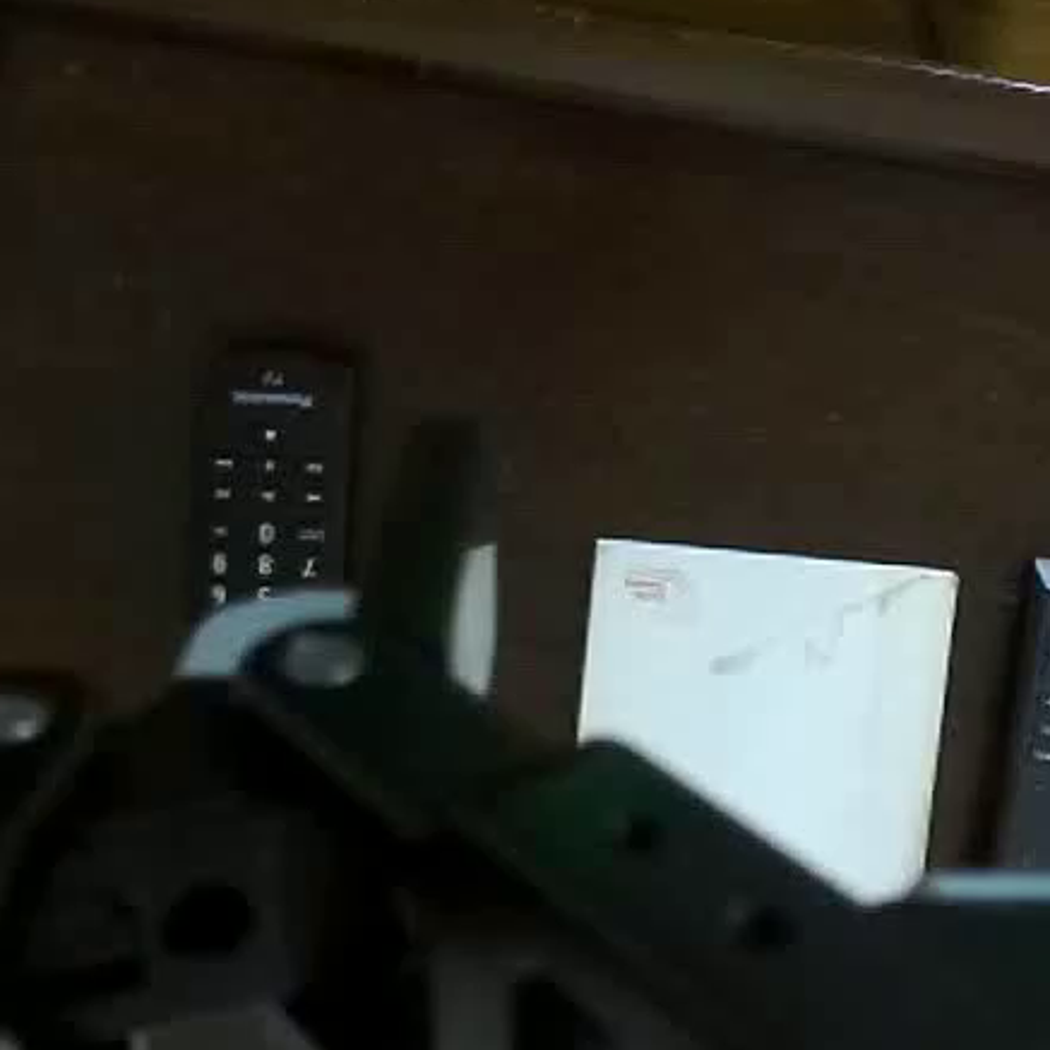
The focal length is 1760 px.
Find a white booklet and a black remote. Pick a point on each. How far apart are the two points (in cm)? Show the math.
White booklet: pixel (767, 659), depth ≈ 60.0 cm
Black remote: pixel (277, 407), depth ≈ 56.9 cm
Gap across the image ≈ 18.3 cm
Depth gap = 60.0 − 56.9 = 3.1 cm
Distance = √(gap across the image² + depth gap²) = √(18.3² + 3.1²) = 18.6 cm
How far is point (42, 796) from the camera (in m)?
0.10
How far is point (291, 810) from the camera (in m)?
0.11
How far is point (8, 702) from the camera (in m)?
0.11
